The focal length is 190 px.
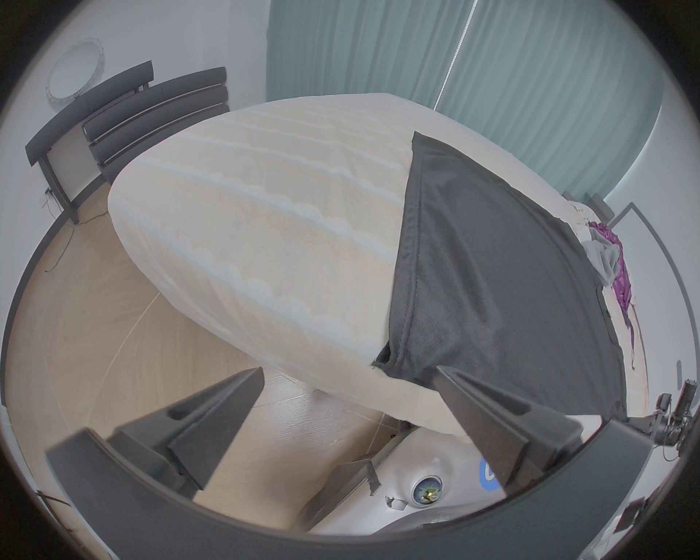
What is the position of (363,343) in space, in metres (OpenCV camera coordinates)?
(0.009, 0.040, 0.118)

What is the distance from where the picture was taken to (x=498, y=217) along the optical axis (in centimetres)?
22.1

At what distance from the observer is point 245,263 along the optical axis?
128 mm

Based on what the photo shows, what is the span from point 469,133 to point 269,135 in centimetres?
99.9

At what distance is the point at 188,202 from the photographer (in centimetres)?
14.1

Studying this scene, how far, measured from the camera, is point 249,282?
125 millimetres

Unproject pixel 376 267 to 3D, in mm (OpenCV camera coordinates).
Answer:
(20, -9, 141)

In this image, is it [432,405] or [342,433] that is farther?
[342,433]

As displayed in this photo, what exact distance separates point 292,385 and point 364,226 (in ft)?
1.497

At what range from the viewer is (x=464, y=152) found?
38.3 centimetres

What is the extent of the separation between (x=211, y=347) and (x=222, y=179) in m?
0.476

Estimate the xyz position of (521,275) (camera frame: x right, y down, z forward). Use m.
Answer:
(0.196, -0.006, 0.169)

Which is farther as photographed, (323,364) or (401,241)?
(401,241)

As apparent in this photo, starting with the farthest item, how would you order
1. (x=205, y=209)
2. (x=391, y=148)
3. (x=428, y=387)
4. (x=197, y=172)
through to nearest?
(x=391, y=148), (x=197, y=172), (x=205, y=209), (x=428, y=387)

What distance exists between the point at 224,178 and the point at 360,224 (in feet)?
0.497

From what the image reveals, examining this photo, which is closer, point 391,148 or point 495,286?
point 495,286

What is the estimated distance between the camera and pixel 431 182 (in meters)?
0.213

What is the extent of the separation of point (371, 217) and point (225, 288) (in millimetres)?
136

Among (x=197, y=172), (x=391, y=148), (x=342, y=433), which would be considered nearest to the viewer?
(x=197, y=172)

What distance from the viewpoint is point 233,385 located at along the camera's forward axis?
6.8cm

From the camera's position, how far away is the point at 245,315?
0.128m

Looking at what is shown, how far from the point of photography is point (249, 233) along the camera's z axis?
0.447 feet

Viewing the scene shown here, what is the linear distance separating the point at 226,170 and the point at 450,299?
253mm
